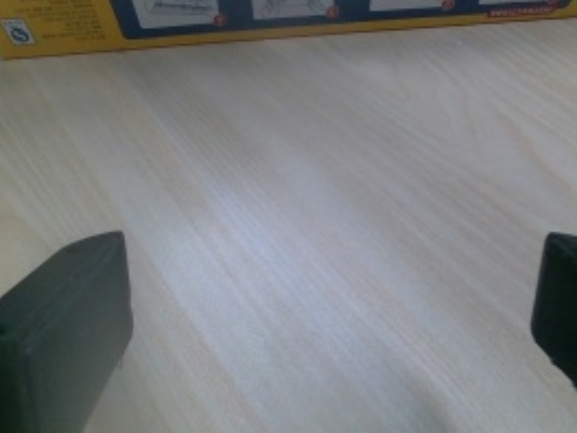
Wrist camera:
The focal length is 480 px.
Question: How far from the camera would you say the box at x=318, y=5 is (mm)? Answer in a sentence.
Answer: The box at x=318, y=5 appears at a camera distance of 214 mm.

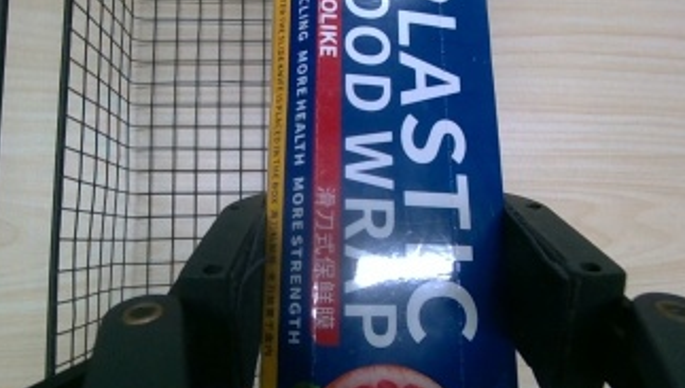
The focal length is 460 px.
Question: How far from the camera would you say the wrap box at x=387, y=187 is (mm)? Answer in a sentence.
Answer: The wrap box at x=387, y=187 appears at a camera distance of 86 mm.

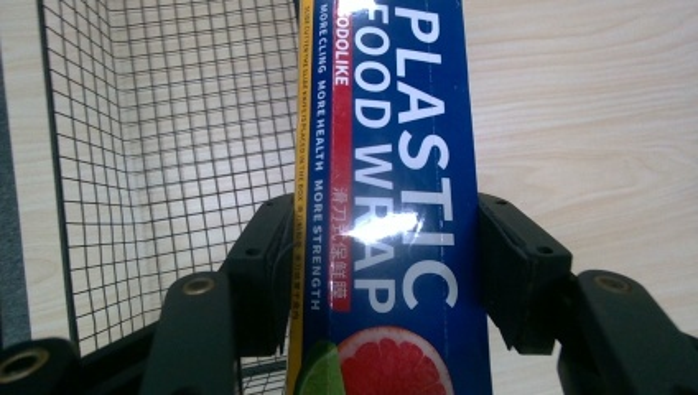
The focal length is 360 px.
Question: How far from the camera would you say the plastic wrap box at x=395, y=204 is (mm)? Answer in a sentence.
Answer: The plastic wrap box at x=395, y=204 appears at a camera distance of 86 mm.

